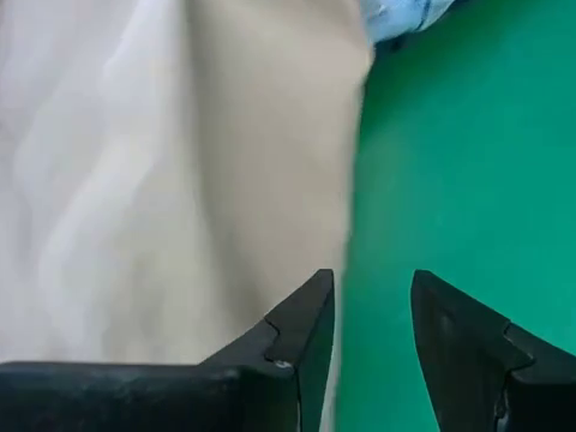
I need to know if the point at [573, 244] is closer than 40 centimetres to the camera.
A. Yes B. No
A. Yes
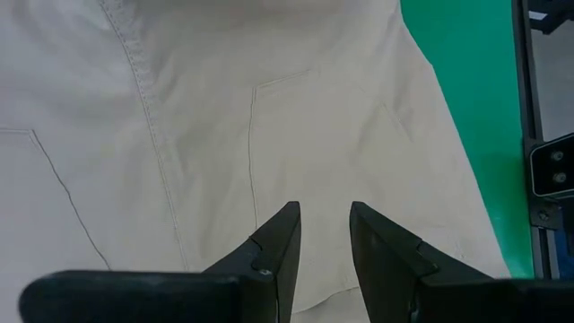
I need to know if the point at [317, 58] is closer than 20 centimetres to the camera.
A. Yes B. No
B. No
